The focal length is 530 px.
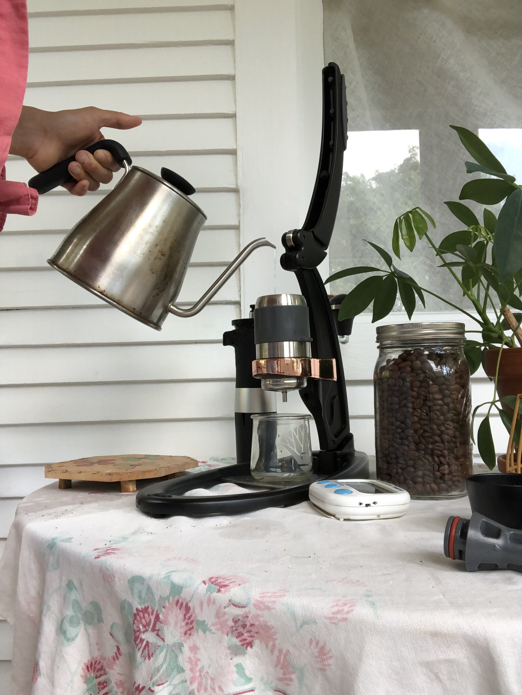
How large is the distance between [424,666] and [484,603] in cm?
6

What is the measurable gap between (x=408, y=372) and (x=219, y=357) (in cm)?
64

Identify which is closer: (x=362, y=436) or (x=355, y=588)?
(x=355, y=588)

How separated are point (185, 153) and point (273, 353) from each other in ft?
2.60

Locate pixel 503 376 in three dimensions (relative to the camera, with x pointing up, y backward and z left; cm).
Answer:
(-4, -79, -36)

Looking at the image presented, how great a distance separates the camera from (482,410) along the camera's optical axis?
4.13 feet

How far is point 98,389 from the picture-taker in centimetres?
129

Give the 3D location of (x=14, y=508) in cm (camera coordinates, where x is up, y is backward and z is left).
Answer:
(-39, -128, 59)

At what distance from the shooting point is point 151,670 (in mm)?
406

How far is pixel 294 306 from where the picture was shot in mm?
698

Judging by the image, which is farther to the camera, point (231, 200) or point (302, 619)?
point (231, 200)

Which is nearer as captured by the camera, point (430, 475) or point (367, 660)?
point (367, 660)

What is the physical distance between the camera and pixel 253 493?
0.62 m

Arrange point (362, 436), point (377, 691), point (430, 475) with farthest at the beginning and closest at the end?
point (362, 436)
point (430, 475)
point (377, 691)

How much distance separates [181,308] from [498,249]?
51 cm

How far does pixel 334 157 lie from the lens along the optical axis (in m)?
0.85

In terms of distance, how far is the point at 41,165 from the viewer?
971 millimetres

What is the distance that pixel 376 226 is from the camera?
1.34m

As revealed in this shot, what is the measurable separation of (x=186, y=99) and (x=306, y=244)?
692mm

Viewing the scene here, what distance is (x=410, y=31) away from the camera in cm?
134

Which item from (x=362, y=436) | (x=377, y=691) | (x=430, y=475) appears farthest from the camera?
(x=362, y=436)

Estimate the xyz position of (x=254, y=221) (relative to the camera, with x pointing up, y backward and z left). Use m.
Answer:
(0.30, -1.27, 0.01)

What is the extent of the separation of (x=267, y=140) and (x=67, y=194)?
0.50m
